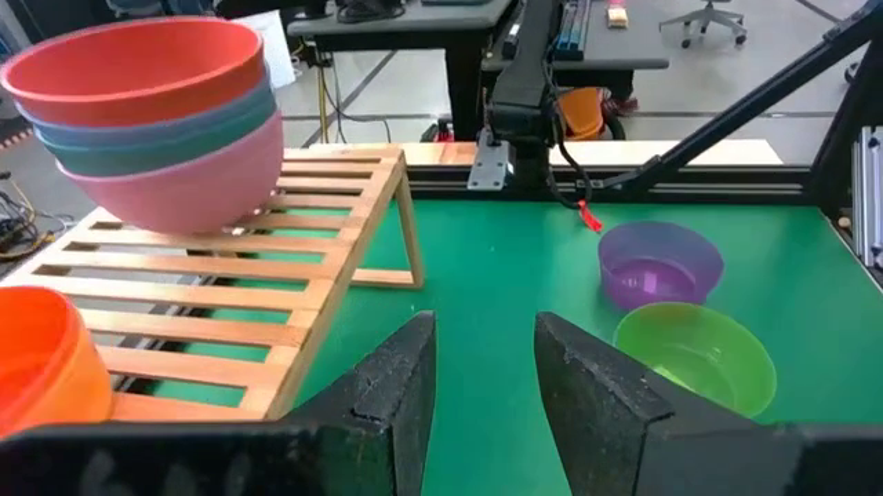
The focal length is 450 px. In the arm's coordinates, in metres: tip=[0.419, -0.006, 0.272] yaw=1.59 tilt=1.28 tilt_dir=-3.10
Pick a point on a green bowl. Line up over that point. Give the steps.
Green bowl: at (682, 338)
Where the gripper would land: below the image
Offset right in the image ≈ 0.187 m
Offset up in the image ≈ 0.204 m
Image right, in the arm's axes = (cos(yaw), sin(yaw)) = (cos(1.59), sin(1.59)) = (-0.019, 1.000)
Image up, in the arm's axes = (-sin(yaw), cos(yaw)) = (-1.000, -0.019)
Move = offset right × image right + offset up × image up = 0.187 × (-0.019, 1.000) + 0.204 × (-1.000, -0.019) = (-0.208, 0.183) m
New position = tip + move = (0.419, -0.006) + (-0.208, 0.183) = (0.211, 0.177) m
Length of the move = √((-0.208)² + 0.183²) = 0.277 m
Already lined up (within 0.02 m)? 0.277 ≥ 0.02, so no
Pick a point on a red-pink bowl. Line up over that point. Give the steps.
Red-pink bowl: at (185, 199)
Where the gripper would land: below the image
Offset right in the image ≈ -0.185 m
Offset up in the image ≈ 0.176 m
Image right, in the arm's axes = (cos(yaw), sin(yaw)) = (cos(1.59), sin(1.59)) = (-0.019, 1.000)
Image up, in the arm's axes = (-sin(yaw), cos(yaw)) = (-1.000, -0.019)
Move = offset right × image right + offset up × image up = -0.185 × (-0.019, 1.000) + 0.176 × (-1.000, -0.019) = (-0.172, -0.188) m
New position = tip + move = (0.419, -0.006) + (-0.172, -0.188) = (0.247, -0.194) m
Length of the move = √((-0.172)² + (-0.188)²) = 0.255 m
Already lined up (within 0.02 m)? 0.255 ≥ 0.02, so no
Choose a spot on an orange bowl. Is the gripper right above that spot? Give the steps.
Orange bowl: at (57, 391)
Where the gripper would land: below the image
Offset right in the image ≈ -0.176 m
Offset up in the image ≈ 0.034 m
Image right, in the arm's axes = (cos(yaw), sin(yaw)) = (cos(1.59), sin(1.59)) = (-0.019, 1.000)
Image up, in the arm's axes = (-sin(yaw), cos(yaw)) = (-1.000, -0.019)
Move = offset right × image right + offset up × image up = -0.176 × (-0.019, 1.000) + 0.034 × (-1.000, -0.019) = (-0.031, -0.177) m
New position = tip + move = (0.419, -0.006) + (-0.031, -0.177) = (0.388, -0.183) m
Length of the move = √((-0.031)² + (-0.177)²) = 0.180 m
Lined up (within 0.02 m)? 0.180 ≥ 0.02, so no
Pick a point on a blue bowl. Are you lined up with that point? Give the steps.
Blue bowl: at (60, 135)
Where the gripper would land: below the image
Offset right in the image ≈ -0.229 m
Offset up in the image ≈ 0.163 m
Image right, in the arm's axes = (cos(yaw), sin(yaw)) = (cos(1.59), sin(1.59)) = (-0.019, 1.000)
Image up, in the arm's axes = (-sin(yaw), cos(yaw)) = (-1.000, -0.019)
Move = offset right × image right + offset up × image up = -0.229 × (-0.019, 1.000) + 0.163 × (-1.000, -0.019) = (-0.159, -0.232) m
New position = tip + move = (0.419, -0.006) + (-0.159, -0.232) = (0.260, -0.238) m
Length of the move = √((-0.159)² + (-0.232)²) = 0.281 m
Lined up (within 0.02 m)? 0.281 ≥ 0.02, so no
